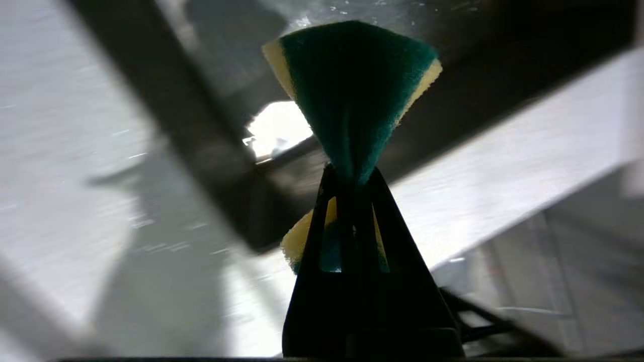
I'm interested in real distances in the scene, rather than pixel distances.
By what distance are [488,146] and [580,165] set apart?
0.102m

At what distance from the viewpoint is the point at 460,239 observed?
0.304 m

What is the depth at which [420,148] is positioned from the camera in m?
0.304

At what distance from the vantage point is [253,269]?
0.277 m

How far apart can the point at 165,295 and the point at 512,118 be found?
12.92 inches

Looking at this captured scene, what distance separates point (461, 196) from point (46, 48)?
0.327m

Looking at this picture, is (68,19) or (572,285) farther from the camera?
(572,285)

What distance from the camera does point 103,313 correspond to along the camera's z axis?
26.5 centimetres

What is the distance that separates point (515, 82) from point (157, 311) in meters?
0.384

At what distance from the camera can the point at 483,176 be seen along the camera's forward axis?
290 millimetres

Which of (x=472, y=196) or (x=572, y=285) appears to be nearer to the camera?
(x=472, y=196)

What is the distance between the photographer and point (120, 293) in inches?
10.36

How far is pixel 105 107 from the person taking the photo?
0.737ft

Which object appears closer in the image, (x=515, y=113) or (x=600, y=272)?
(x=515, y=113)

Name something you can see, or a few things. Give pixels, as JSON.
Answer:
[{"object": "green-and-yellow sponge", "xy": [352, 95]}]

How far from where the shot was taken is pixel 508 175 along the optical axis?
0.295 m

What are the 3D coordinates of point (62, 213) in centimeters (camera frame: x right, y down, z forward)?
(-19.2, 2.2, 23.9)

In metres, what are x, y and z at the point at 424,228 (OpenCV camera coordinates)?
(0.091, 0.039, 0.294)
